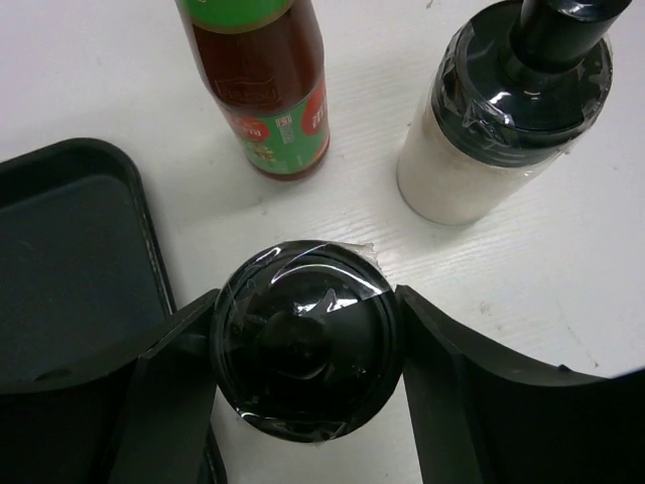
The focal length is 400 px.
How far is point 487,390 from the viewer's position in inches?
2.50

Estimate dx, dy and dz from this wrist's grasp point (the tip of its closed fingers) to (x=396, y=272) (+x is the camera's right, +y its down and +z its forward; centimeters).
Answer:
(4.8, -0.3, 8.5)

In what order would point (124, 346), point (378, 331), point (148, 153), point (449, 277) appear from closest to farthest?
point (124, 346) → point (378, 331) → point (449, 277) → point (148, 153)

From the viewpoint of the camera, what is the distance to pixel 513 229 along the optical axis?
0.236 meters

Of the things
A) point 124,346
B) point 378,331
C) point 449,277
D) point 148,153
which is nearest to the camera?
point 124,346

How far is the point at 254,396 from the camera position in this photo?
113 millimetres

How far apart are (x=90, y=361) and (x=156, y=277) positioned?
0.463 ft

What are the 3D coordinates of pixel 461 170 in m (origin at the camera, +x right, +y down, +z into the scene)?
(0.057, -0.031, 0.164)

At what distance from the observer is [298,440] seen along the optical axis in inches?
4.43

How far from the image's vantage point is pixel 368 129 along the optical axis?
252 millimetres

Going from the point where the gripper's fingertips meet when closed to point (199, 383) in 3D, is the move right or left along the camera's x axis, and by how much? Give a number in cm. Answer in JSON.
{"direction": "left", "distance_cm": 3.1}

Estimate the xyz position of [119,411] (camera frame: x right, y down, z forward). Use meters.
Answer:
(-0.037, 0.030, 0.071)

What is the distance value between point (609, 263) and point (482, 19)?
17.2cm

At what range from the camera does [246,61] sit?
0.440 feet

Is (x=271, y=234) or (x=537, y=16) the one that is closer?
(x=537, y=16)

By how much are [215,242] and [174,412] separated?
15.5 cm

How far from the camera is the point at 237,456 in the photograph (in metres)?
0.218

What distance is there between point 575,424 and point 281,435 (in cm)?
8.5

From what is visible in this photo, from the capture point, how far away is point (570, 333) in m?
0.224

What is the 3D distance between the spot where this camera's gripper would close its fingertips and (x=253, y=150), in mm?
95

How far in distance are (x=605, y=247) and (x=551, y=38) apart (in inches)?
6.70

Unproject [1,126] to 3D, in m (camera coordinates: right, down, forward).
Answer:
(-0.216, -0.079, 0.262)

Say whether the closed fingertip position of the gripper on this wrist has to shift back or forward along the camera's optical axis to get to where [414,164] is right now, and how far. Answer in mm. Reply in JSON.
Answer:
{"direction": "forward", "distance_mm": 52}

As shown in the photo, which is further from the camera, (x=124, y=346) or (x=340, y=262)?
(x=340, y=262)

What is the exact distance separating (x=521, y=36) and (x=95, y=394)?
0.140 m

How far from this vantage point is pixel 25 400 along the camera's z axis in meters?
0.049

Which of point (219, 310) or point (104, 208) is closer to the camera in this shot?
point (219, 310)
